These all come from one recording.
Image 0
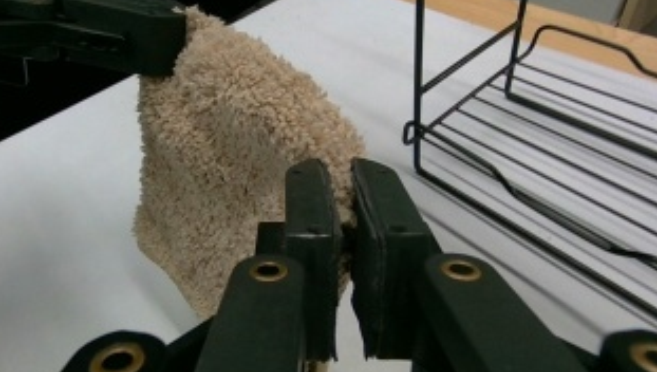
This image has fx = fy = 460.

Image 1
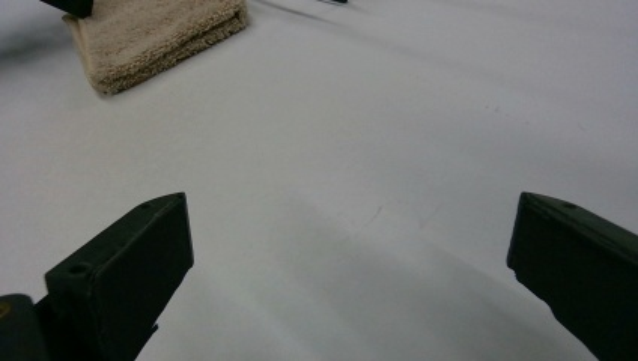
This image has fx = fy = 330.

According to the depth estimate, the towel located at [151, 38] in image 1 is 23.8cm from the camera.
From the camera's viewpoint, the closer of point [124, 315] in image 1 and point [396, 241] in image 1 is point [124, 315] in image 1.
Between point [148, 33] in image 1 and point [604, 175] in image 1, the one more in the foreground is point [604, 175] in image 1.
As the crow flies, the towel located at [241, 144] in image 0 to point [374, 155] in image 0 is 20.1cm.
